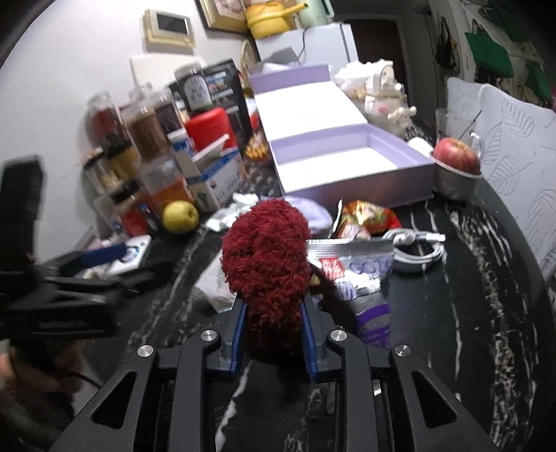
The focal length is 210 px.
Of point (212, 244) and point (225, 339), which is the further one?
point (212, 244)

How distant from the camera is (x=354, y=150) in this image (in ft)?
1.327

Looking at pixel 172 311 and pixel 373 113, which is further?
pixel 373 113

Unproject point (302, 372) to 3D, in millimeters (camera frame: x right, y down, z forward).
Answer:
(23, 106, 144)

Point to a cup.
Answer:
(455, 185)

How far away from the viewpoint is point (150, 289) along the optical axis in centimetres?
11.6

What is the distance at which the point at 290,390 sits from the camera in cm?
13.5

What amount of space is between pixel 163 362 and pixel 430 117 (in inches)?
142.38

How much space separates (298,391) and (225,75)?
59.8 cm

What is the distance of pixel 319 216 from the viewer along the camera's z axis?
0.191m

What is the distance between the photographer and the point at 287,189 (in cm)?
23.6

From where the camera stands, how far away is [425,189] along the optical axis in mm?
242

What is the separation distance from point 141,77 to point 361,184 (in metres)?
0.598

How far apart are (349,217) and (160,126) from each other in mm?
327

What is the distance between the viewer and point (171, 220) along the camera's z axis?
0.980 feet

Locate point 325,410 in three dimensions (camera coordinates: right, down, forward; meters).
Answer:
(0.038, 0.126, 0.116)

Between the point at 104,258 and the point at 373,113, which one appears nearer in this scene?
the point at 104,258

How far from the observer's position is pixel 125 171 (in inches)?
14.04
